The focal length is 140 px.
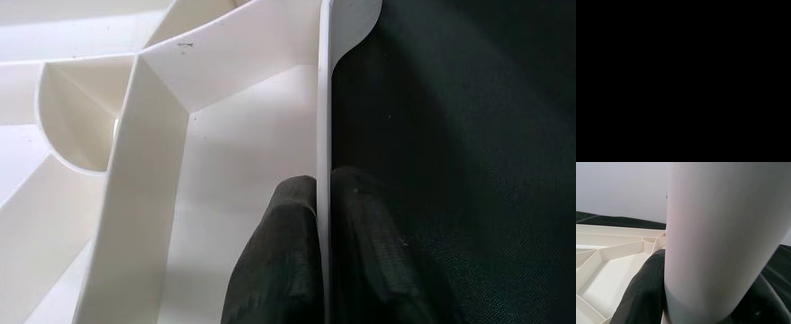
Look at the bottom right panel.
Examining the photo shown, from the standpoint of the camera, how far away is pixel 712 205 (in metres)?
0.049

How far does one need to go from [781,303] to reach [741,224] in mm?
41

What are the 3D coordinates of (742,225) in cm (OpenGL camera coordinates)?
(2.1, 0.6, -5.1)

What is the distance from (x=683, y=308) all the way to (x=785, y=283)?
405mm

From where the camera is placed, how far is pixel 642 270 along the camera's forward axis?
0.206 feet

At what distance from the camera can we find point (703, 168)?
45 millimetres

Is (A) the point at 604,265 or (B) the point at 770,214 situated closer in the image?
(B) the point at 770,214

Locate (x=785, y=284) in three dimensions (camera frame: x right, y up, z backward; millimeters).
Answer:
(257, -105, -355)

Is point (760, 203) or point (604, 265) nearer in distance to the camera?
point (760, 203)

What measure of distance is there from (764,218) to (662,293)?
50 mm

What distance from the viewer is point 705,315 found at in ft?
0.192

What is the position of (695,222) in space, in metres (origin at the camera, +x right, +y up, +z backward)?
(0.005, 0.008, -0.054)

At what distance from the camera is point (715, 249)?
5.6 centimetres

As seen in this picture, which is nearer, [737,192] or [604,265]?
[737,192]

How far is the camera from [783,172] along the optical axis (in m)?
0.042

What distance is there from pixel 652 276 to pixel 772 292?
0.054 meters

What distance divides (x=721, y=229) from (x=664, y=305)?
0.043 meters

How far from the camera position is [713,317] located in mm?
59

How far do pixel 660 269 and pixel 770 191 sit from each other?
0.052 meters

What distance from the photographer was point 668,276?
2.37 inches

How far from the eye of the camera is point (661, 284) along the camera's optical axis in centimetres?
6.0
